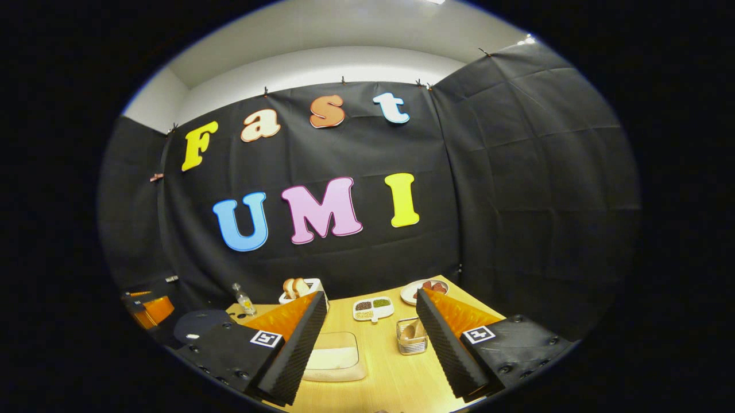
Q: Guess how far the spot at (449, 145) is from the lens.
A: 108.0 centimeters
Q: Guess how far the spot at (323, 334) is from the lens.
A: 49.7 centimeters
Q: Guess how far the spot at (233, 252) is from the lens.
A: 73.1 centimeters
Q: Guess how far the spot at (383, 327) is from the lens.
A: 50.6 centimeters
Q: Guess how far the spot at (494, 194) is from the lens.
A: 83.1 centimeters
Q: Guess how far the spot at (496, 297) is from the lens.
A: 77.6 centimeters
